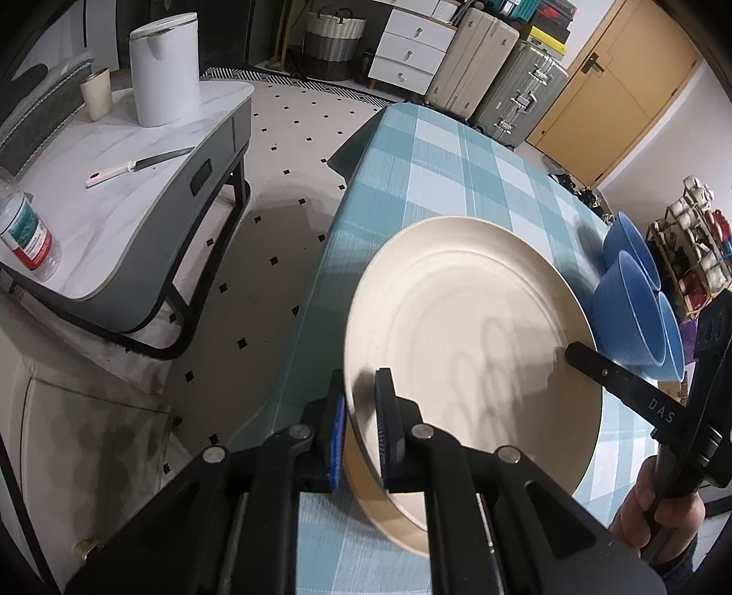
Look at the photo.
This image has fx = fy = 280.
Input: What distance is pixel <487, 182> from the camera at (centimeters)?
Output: 34.6 cm
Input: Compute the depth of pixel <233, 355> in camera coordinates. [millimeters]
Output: 572 mm
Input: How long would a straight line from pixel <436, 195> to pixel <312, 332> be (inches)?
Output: 8.3 in
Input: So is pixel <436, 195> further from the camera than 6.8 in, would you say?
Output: Yes
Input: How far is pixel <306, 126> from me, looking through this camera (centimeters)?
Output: 97.9 cm
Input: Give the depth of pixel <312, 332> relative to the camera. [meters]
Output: 0.192 m
